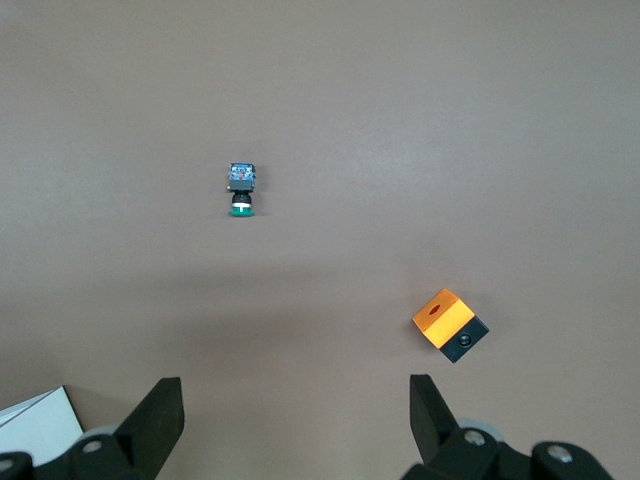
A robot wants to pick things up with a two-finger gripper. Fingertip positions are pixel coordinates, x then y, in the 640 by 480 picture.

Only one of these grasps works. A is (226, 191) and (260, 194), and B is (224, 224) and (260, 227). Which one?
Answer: A

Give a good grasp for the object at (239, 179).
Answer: [[225, 189], [262, 191]]

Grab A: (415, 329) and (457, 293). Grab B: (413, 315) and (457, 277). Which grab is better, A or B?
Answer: A

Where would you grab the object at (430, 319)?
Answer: [[425, 340], [479, 312]]

